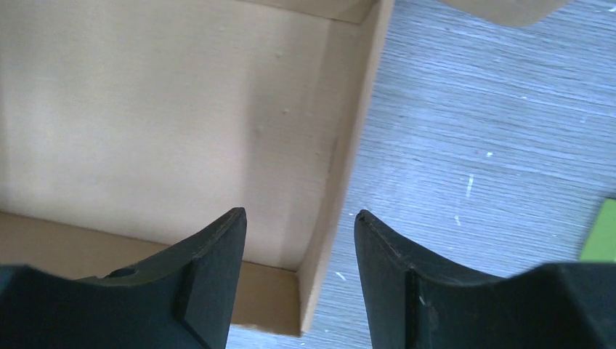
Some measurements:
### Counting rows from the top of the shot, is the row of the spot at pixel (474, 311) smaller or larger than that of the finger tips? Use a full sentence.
The row number is larger for the spot at pixel (474, 311).

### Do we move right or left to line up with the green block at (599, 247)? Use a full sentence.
The lateral correction needed for the green block at (599, 247) is to the right.

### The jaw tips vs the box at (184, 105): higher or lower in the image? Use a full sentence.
In the image, the jaw tips appear lower than the box at (184, 105).

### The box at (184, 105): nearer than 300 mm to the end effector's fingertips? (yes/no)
Yes.

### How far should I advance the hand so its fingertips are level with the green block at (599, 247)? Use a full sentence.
The green block at (599, 247) lies ahead of the gripper tips, along the gripper axis, by 2.4 cm.

